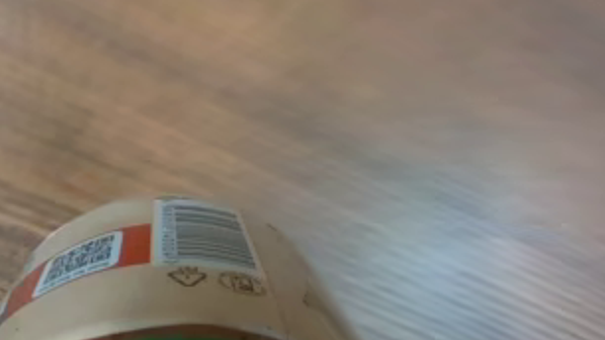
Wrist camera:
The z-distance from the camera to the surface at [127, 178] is 16.9 centimetres.
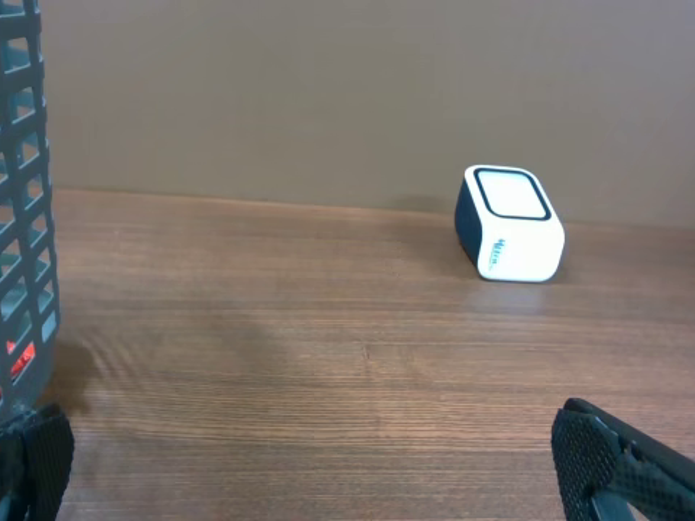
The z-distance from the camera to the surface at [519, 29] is 54.4 centimetres.
